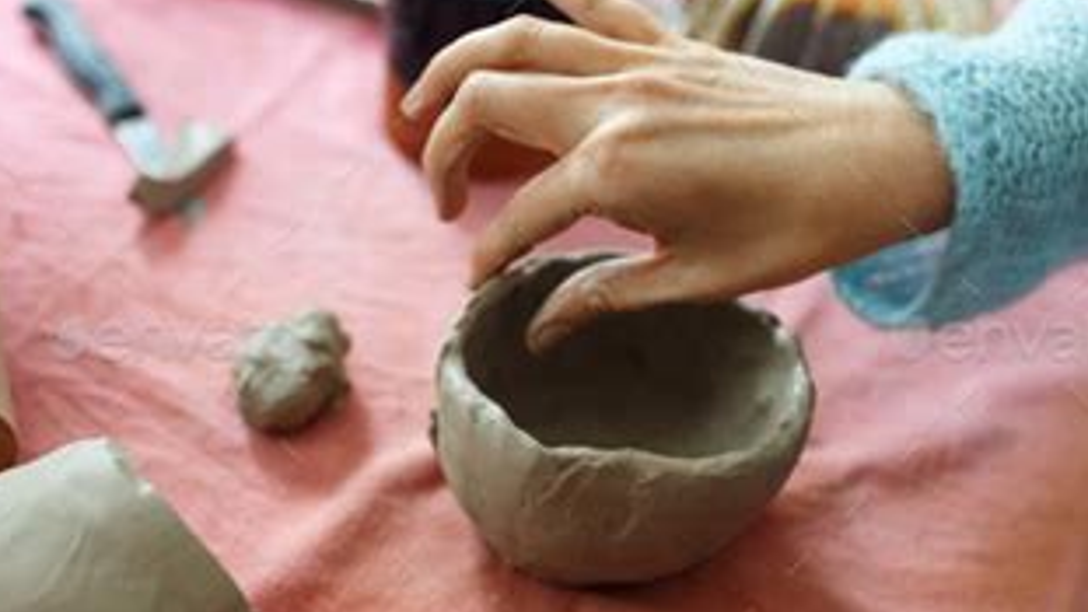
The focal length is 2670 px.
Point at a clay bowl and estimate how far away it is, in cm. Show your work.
Position in the image: (617, 428)
Edge pixels: (435, 431), (806, 431)
Span in the image = 806 - 435 = 371 px
True span ≈ 11.4 cm
Depth = focal length × true span / span in the image = 2670 × 11.4 / 371 = 82.0 cm
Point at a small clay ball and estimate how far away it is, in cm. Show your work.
Position in the image: (292, 372)
Edge pixels: (250, 421), (334, 316)
Span in the image = √((334 - 250)² + (421 - 316)²) = 134 px
True span ≈ 4.4 cm
Depth = focal length × true span / span in the image = 2670 × 4.4 / 134 = 87.7 cm
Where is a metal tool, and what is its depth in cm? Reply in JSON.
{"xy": [127, 113], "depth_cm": 98.0}
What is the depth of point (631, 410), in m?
0.861
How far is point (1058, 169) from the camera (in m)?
0.808
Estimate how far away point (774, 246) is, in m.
0.791
